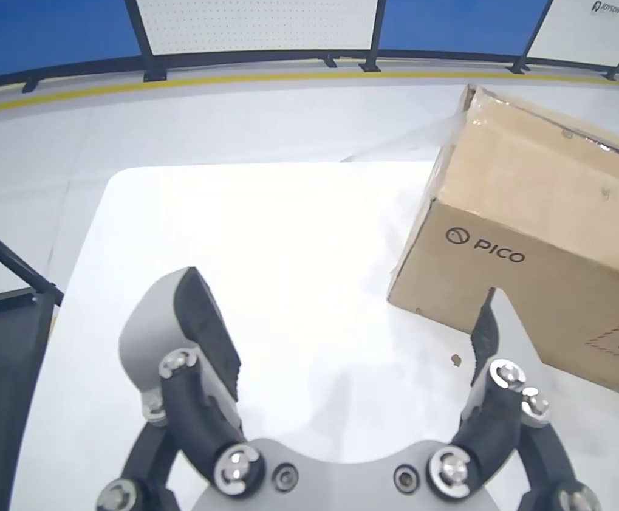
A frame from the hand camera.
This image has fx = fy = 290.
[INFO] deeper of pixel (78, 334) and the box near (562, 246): pixel (78, 334)
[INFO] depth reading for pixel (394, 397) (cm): 27.2
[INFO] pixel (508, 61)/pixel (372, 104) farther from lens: pixel (508, 61)
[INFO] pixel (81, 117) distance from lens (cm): 166.1
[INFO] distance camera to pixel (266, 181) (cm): 46.0
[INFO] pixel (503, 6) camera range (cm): 197.4
